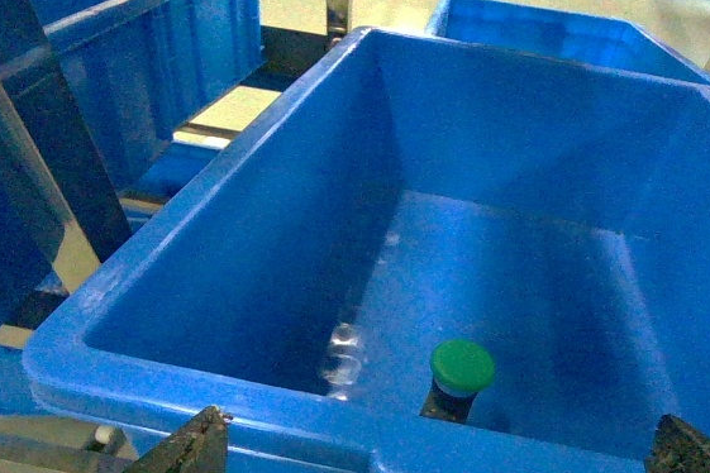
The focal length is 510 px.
Is the green button less than 90 mm in width?
A: No B: Yes
B
Going by the photo, to move the blue bin @ [577, 219] to where the green button is, would you go right or left?
A: right B: left
B
The green button stays where it is. Does the blue bin @ [577, 219] need to move up or down in the image to get there?
A: up B: down
B
Destination is the green button. Moving the blue bin @ [577, 219] there: closer to the camera or farther from the camera?
A: farther B: closer
B
